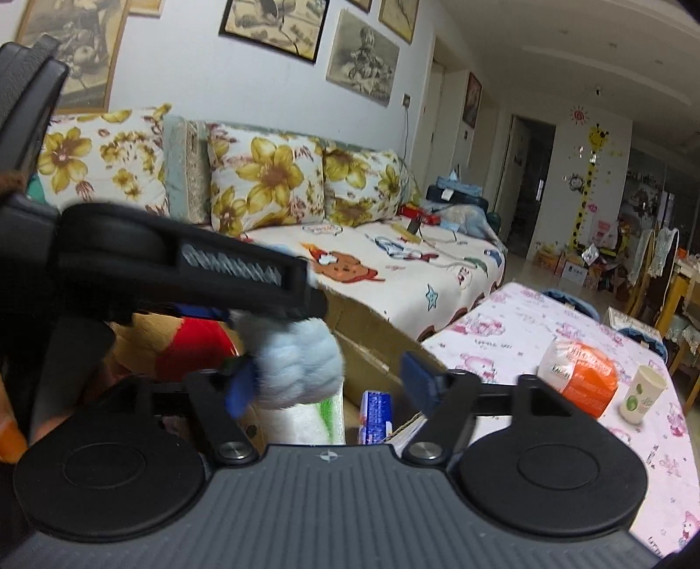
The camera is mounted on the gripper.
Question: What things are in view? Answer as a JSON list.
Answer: ["gripper", "cardboard box", "sofa", "floral cushions", "framed pictures", "table with pink patterned cover", "orange and white pack", "cup", "giraffe wall decoration"]

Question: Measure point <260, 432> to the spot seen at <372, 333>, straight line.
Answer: 13.2cm.

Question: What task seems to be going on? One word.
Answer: Packing

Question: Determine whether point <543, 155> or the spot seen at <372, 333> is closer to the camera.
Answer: The spot seen at <372, 333>.

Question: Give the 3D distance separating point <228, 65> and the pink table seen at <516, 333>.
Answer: 116.8cm.

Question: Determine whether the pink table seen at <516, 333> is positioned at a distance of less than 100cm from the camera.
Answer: Yes.

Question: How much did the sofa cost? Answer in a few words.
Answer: Can't tell from the photo.

